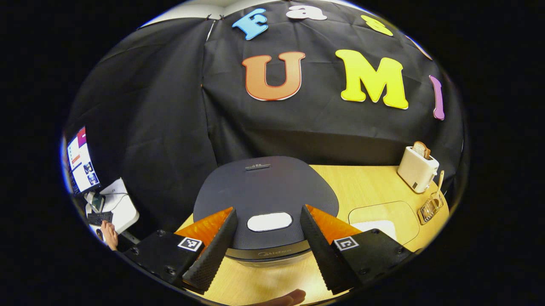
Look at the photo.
Q: How much distance lies between the spot at pixel (268, 110) and the spot at pixel (277, 63), point to point, in centimeters?
A: 27.8 cm.
Q: How far would I have to move to get from the spot at pixel (316, 62) to the spot at pixel (217, 73) in a straight line, in centimeters?
A: 51.9 cm.
Q: The spot at pixel (217, 73) vs the spot at pixel (316, 62): is the first one farther from the camera? Return a boolean.
A: True
Q: What depth does the camera see the spot at pixel (268, 110) at, in centimeters?
A: 58.0 cm.
